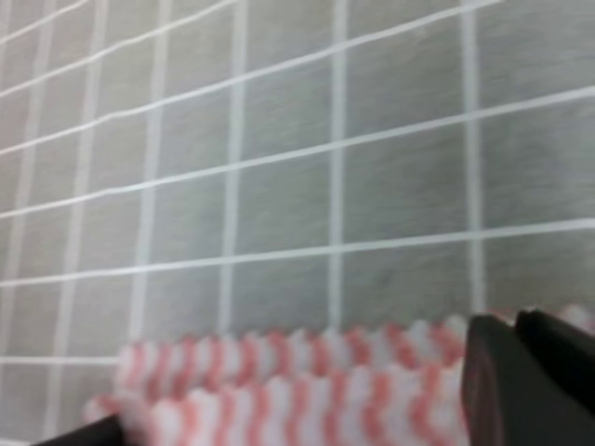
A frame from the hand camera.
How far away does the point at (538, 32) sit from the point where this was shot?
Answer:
I'd estimate 17.6 cm.
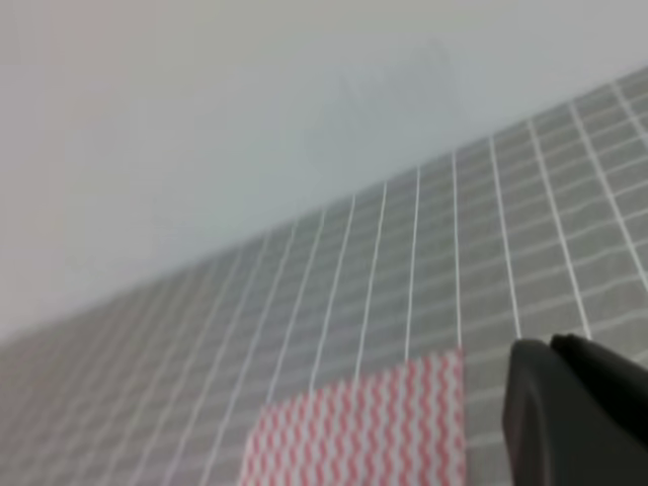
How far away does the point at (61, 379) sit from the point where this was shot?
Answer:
I'd estimate 88.9 cm.
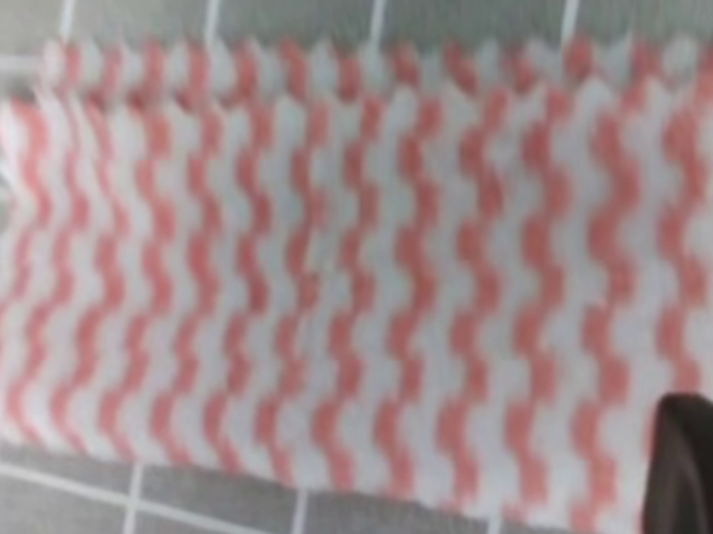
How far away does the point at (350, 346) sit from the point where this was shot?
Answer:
I'd estimate 23.6 cm.
